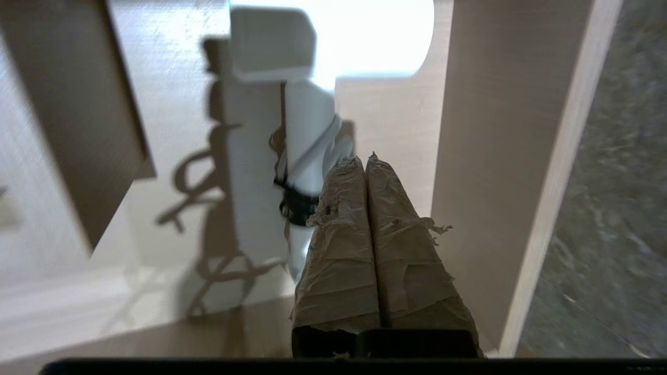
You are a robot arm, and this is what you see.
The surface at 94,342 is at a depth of 379 mm.
